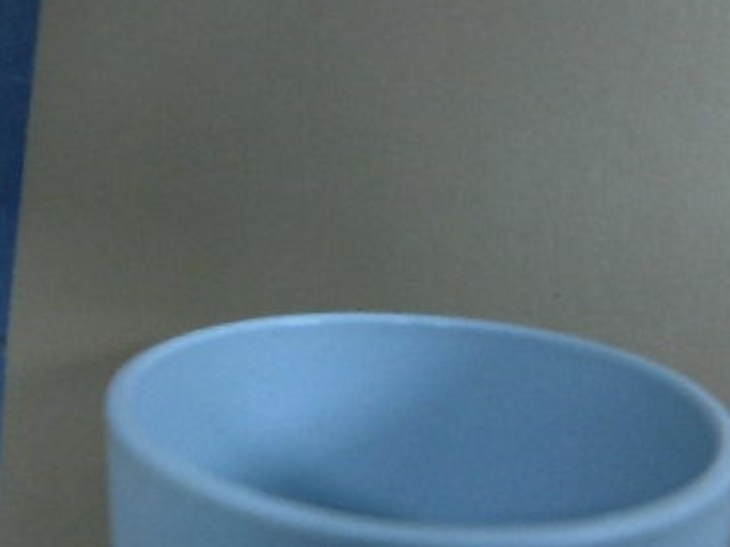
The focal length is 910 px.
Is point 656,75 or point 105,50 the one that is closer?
point 105,50

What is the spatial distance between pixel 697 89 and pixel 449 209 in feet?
0.185

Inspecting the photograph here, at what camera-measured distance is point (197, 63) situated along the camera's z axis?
165 millimetres

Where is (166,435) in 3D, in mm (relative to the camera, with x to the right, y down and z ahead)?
(-33, 27, 152)

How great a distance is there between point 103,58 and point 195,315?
1.96 inches

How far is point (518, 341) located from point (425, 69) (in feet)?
0.178

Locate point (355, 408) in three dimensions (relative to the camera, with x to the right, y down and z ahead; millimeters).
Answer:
(-2, 24, 165)

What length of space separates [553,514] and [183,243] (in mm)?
80

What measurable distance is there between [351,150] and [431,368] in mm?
43

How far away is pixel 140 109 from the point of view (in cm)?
16.3

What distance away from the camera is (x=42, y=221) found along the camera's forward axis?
0.161 meters

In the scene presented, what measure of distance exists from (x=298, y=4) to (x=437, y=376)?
7.4 cm

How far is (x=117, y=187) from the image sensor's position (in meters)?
0.163

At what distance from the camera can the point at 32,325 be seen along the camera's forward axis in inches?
6.33

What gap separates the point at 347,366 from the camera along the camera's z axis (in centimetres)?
16.7

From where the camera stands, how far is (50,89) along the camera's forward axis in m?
0.160

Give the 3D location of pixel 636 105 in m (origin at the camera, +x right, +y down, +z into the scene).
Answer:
(0.053, -0.033, 0.182)

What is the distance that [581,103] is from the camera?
180 millimetres

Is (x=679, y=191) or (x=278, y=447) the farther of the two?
(x=679, y=191)

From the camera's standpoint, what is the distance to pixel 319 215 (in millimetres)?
170
